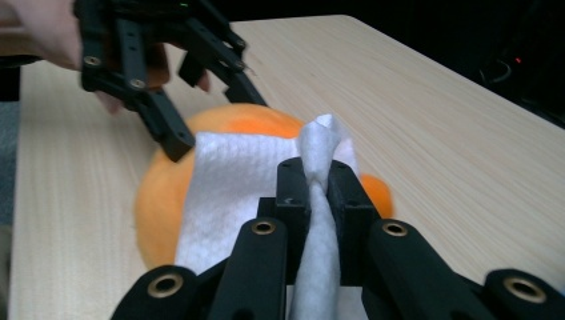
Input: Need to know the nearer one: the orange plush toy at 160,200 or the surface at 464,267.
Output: The orange plush toy at 160,200 is closer.
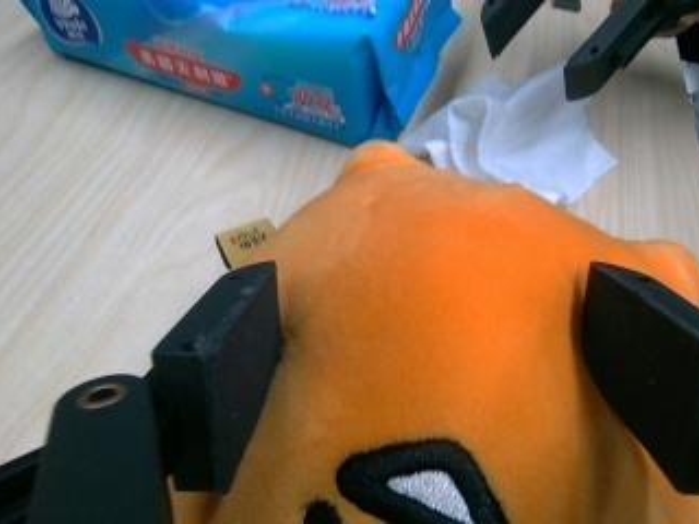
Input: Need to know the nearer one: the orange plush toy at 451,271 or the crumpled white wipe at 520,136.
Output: The orange plush toy is closer.
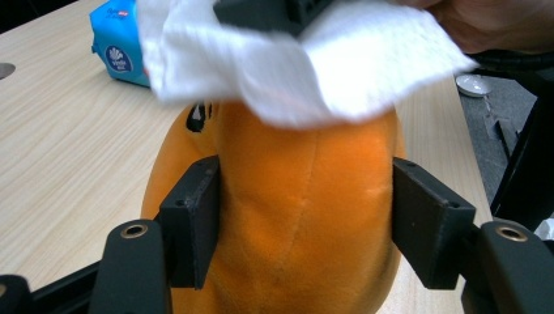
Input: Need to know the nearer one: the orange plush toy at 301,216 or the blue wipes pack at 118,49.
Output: The orange plush toy is closer.
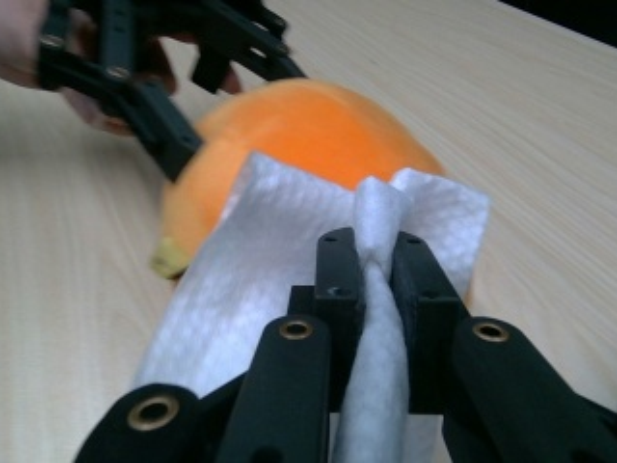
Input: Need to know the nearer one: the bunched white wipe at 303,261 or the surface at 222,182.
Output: The bunched white wipe at 303,261 is closer.
